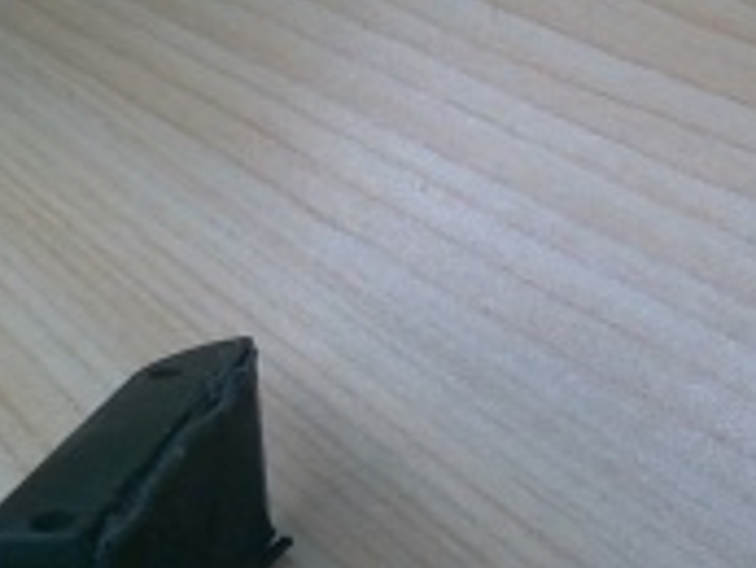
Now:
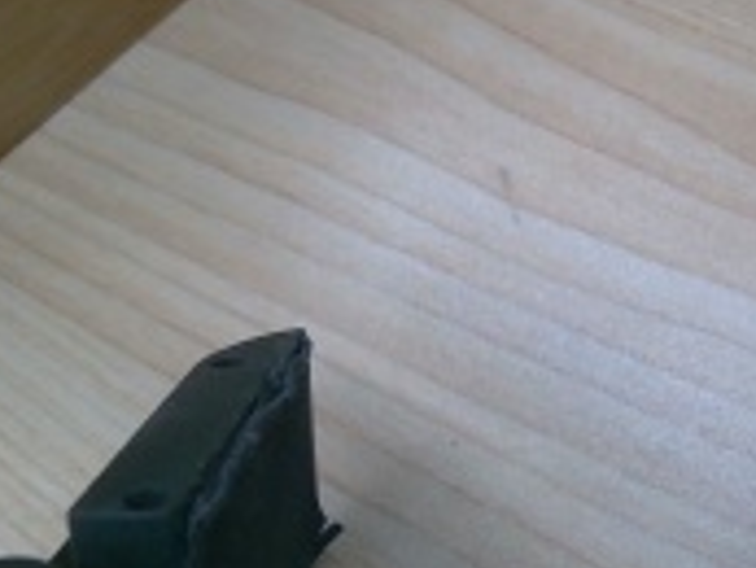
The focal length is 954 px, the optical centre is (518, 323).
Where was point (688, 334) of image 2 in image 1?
[643, 115]
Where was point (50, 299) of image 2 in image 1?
[74, 60]
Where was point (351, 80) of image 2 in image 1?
out of view
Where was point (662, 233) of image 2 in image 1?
[627, 35]
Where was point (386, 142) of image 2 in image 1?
out of view
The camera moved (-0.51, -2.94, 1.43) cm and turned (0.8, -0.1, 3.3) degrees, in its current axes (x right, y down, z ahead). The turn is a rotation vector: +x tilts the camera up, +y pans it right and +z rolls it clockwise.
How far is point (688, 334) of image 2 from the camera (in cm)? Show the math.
In image 1: (643, 115)
Lens distortion: small
Without the rotation = (643, 115) rotated by (-0.8, 0.1, -3.3) degrees = (633, 122)
Parallax in y = 122 - 334 = -212 px
Pixels from centre = 122 - 323 = -201 px
Depth = (focal length * move down - pixels from centre * move ahead) / parallax = (954 * (-2.94) - (-201) * 1.43) / (-212) = (-2804.76 - (-287.43)) / (-212) = -2517.33 / (-212) = 11.9 cm
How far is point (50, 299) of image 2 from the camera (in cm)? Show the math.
In image 1: (74, 60)
Lens distortion: small
Without the rotation = (74, 60) rotated by (-0.8, 0.1, -3.3) degrees = (64, 100)
Parallax in y = 100 - 299 = -199 px
Pixels from centre = 100 - 323 = -223 px
Depth = (focal length * move down - pixels from centre * move ahead) / parallax = (954 * (-2.94) - (-223) * 1.43) / (-199) = (-2804.76 - (-318.89)) / (-199) = -2485.87 / (-199) = 12.5 cm
